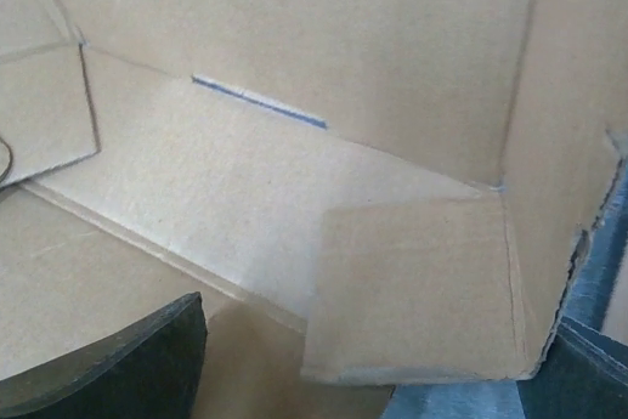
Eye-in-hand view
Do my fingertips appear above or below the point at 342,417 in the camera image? Above
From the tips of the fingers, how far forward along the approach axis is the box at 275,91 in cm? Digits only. 6.5
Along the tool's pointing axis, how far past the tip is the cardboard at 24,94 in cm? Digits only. 8.1
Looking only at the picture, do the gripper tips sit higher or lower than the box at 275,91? Lower
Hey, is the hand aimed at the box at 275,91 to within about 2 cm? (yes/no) No
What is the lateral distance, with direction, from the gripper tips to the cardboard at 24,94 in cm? left: 12.1
